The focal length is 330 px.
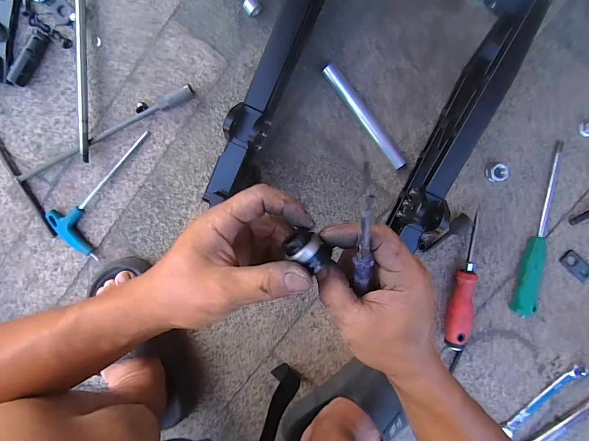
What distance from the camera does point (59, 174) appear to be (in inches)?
18.58

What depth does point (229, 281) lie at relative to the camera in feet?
0.68

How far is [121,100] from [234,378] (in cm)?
43.8

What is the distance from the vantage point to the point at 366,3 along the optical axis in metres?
0.44

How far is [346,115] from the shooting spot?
45.7cm

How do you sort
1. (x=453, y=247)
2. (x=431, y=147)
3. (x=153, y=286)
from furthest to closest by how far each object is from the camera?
1. (x=453, y=247)
2. (x=431, y=147)
3. (x=153, y=286)

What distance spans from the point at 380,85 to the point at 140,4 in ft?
1.12

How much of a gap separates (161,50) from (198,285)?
0.38 m

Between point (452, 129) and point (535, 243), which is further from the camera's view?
point (535, 243)

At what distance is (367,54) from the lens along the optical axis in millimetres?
450

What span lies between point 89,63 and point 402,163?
1.459 ft

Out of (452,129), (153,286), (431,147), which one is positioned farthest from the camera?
(431,147)

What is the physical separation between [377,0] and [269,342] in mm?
507

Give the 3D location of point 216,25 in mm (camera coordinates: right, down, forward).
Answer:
(-105, -264, 447)

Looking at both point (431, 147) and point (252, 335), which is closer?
point (431, 147)

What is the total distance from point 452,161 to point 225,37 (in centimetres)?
33.6

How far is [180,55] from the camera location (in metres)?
0.45

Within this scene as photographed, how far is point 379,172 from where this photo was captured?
470 millimetres

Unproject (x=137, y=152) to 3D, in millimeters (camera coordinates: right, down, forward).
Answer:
(-221, -97, 467)

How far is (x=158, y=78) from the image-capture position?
0.45 meters

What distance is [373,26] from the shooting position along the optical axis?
447mm

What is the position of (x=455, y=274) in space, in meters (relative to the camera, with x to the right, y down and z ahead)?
(0.234, 0.079, 0.481)

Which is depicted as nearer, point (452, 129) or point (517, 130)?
point (452, 129)
